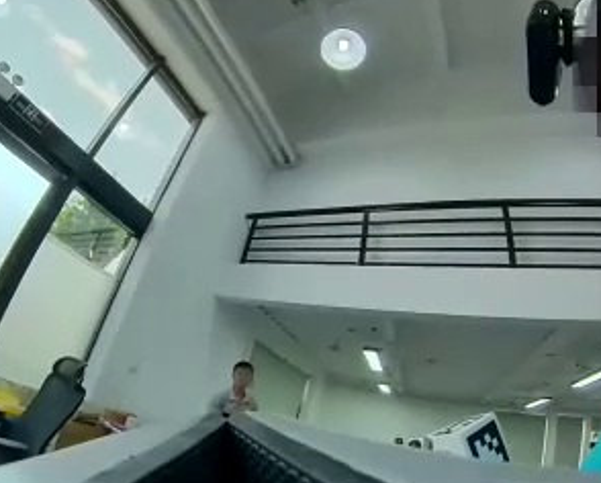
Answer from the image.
Of the pair the point at (x=246, y=119) and the point at (x=391, y=33), the one farther out is the point at (x=246, y=119).
In camera coordinates, the point at (x=240, y=23) has a depth of 3.4 m.
From the viewpoint of this photo, the point at (x=285, y=224) is 4.2 m away.
The point at (x=240, y=23) and the point at (x=170, y=160) sit about 2.0 m from each other.
The straight-line distance between the point at (x=285, y=224) and the point at (x=246, y=119) is 1.6 m.
The point at (x=170, y=160) has a depth from the camera of 3.5 m.
Measured from the camera, the point at (x=299, y=301) is 3.3 m away.
The range from the camera to the point at (x=68, y=11) is 2.1 m.
